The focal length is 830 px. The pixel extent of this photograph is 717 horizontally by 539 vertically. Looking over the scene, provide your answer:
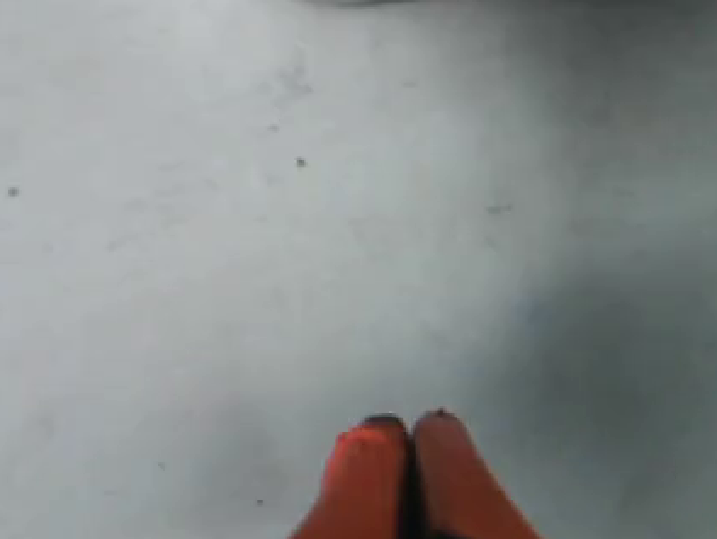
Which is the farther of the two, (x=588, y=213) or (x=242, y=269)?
(x=588, y=213)

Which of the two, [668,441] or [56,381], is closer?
[56,381]

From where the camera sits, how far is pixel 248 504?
0.166 meters

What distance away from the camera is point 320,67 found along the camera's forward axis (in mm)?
169

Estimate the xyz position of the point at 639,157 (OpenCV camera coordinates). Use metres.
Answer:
(0.065, -0.026, 0.192)

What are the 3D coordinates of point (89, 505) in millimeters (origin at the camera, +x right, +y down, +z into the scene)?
(-49, 43, 157)

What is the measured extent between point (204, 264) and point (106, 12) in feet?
0.163

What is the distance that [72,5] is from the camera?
0.512 ft

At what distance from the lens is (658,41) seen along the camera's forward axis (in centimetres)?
19.3

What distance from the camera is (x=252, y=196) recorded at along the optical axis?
0.165 m

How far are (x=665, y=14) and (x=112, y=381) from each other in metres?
0.147

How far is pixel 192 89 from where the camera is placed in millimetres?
162

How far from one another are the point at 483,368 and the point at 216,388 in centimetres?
5.7

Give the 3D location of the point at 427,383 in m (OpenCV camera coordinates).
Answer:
(0.015, 0.024, 0.176)

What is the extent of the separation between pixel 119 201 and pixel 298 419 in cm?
5.4

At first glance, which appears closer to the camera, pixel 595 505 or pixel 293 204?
pixel 293 204

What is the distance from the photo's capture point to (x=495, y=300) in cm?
18.1

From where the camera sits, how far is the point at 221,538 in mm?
164

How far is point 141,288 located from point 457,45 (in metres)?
0.083

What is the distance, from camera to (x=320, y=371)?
6.67 inches

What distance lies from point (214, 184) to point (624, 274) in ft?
0.312
